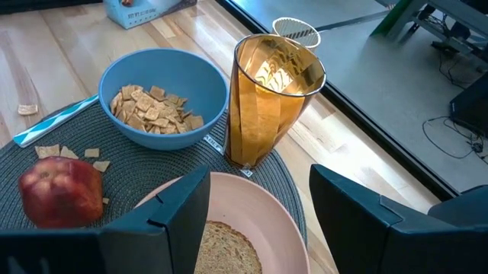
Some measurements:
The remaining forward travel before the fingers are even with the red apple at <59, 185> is 8 centimeters.
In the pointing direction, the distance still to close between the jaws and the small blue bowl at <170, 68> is 27 centimeters.
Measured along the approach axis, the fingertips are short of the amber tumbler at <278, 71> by 18 centimeters.
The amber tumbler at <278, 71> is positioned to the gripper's right.
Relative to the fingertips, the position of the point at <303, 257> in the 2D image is lower.
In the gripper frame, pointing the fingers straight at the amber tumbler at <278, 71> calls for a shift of 3 centimeters right and 3 centimeters up.
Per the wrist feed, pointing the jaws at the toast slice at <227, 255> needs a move down.
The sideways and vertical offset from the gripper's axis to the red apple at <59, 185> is 16 centimeters left and 5 centimeters down.
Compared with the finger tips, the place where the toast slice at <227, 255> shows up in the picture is lower.
